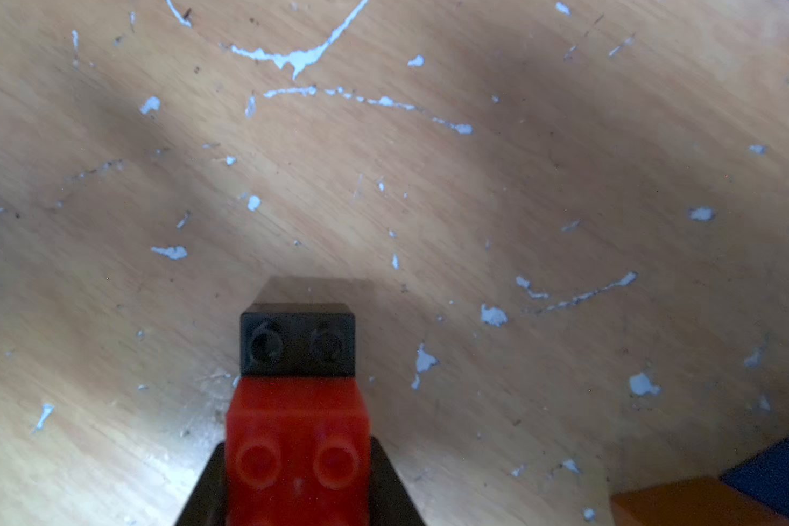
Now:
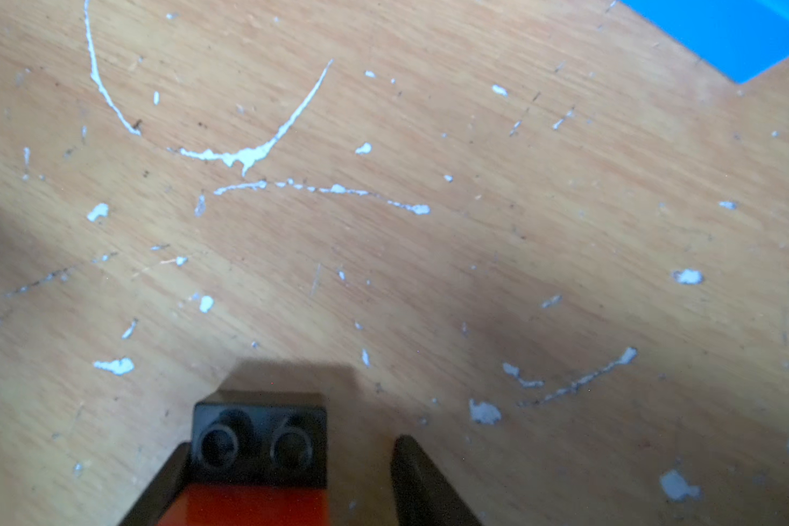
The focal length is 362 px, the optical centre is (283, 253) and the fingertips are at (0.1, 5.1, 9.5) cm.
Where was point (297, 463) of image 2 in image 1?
[332, 357]
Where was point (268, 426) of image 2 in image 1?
[307, 329]
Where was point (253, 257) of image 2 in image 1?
[299, 162]
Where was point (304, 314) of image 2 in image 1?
[344, 219]
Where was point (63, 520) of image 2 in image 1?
[129, 372]
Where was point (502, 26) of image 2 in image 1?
out of view
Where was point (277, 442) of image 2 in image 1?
[315, 342]
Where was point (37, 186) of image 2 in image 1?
[88, 73]
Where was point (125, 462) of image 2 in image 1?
[181, 332]
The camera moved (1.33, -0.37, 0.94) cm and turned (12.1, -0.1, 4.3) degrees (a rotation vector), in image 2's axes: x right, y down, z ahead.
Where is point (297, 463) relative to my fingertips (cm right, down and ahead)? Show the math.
Same point in image 1: (332, 357)
Lens distortion: small
Corrected for the turn = (332, 357) rotated by (-12.1, 0.1, -4.3) degrees = (348, 442)
Disparity in x = 348 - 297 = 51 px
Pixels from centre = 348 - 283 = 65 px
Depth = (focal length * move right - pixels from centre * move ahead) / disparity = (362 * 1.33 - 65 * 0.94) / 51 = (481.46 - 61.1) / 51 = 420.36 / 51 = 8.2 cm
Right of the camera ≈ 0.3 cm
Down from the camera ≈ 4.4 cm
Offset = (right, down, depth) - fingertips = (0.3, 4.4, 8.2) - (0.1, 5.1, 9.5) = (0.2, -0.7, -1.3) cm
Between the fingers? maybe
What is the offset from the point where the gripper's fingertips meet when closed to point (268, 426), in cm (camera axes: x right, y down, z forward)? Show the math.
Same point in image 1: (307, 329)
Lens distortion: small
Corrected for the turn = (307, 329) rotated by (-12.1, 0.1, -4.3) degrees = (318, 412)
Disparity in x = 318 - 268 = 50 px
Pixels from centre = 318 - 283 = 35 px
Depth = (focal length * move right - pixels from centre * move ahead) / disparity = (362 * 1.33 - 35 * 0.94) / 50 = (481.46 - 32.9) / 50 = 448.56 / 50 = 9.0 cm
Right of the camera ≈ -0.4 cm
Down from the camera ≈ 4.0 cm
Offset = (right, down, depth) - fingertips = (-0.4, 4.0, 9.0) - (0.1, 5.1, 9.5) = (-0.5, -1.1, -0.5) cm
Between the fingers? maybe
